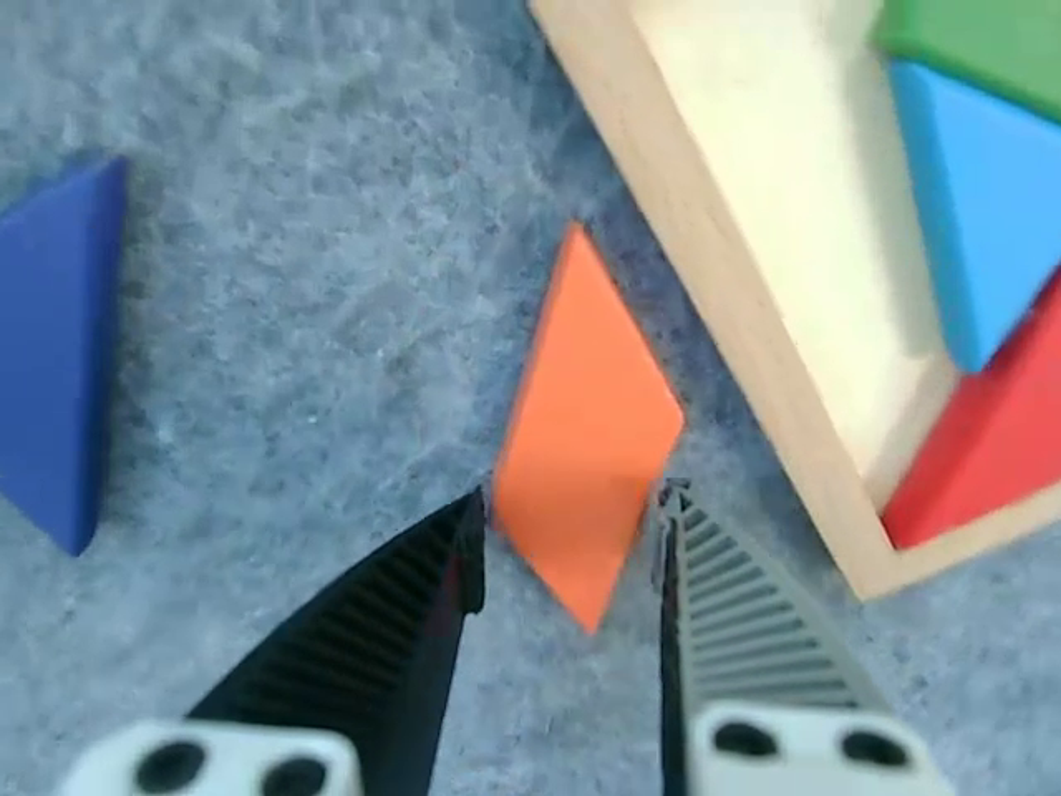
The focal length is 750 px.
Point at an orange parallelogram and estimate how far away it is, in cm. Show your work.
Pixel: (589, 415)
Opposite edges: (515, 408), (671, 454)
Apparent size = sqrt((671 - 515)^2 + (454 - 408)^2) = 163 px
True size: about 2.7 cm
Depth = focal length * true size / apparent size = 750 * 2.7 / 163 = 12.4 cm
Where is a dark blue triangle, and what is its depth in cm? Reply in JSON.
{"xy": [67, 349], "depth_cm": 10.3}
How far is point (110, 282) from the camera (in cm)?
10.5
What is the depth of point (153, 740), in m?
0.073
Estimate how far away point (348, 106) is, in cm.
9.8
